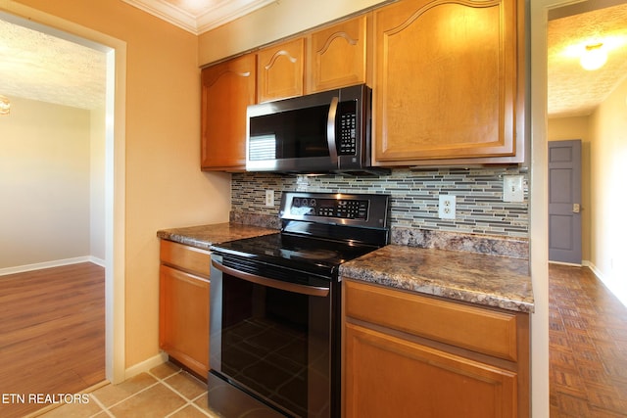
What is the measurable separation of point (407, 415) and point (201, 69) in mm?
2356

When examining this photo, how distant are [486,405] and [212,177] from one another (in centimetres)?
211

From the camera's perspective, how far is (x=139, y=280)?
6.44ft

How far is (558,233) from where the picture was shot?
4.98 metres

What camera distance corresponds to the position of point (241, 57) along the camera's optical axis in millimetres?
1977

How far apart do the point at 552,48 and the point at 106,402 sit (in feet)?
13.5

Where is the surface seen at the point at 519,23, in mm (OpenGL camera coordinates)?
(743, 667, -1125)

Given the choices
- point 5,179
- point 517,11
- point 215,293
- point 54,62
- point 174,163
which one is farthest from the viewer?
point 5,179

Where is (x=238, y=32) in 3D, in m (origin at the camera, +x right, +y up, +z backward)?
(-0.47, 1.10, -1.95)

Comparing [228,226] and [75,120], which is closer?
[228,226]

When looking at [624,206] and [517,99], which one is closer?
[517,99]

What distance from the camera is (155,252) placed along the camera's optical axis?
2045mm

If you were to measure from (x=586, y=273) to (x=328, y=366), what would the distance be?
16.7 feet

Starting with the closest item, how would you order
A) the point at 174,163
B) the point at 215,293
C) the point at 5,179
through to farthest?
the point at 215,293, the point at 174,163, the point at 5,179

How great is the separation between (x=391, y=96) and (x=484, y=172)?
0.56m

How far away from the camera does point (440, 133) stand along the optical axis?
4.18ft

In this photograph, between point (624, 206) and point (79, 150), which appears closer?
point (624, 206)

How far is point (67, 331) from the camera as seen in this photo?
2514 mm

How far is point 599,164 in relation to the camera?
4285 mm

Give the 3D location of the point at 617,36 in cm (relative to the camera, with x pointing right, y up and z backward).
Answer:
(242, 137, -248)

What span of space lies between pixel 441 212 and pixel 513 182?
0.33m

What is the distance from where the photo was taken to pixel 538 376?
1.13 m

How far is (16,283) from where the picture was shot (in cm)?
371
